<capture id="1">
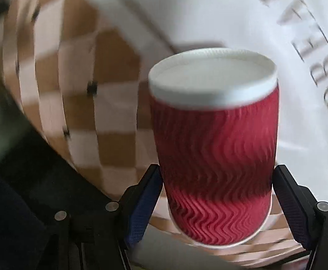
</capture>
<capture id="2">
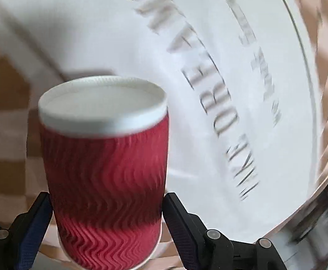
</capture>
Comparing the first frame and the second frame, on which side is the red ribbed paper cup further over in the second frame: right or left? left
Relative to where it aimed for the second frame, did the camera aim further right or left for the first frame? left
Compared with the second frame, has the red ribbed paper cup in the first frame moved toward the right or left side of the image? right
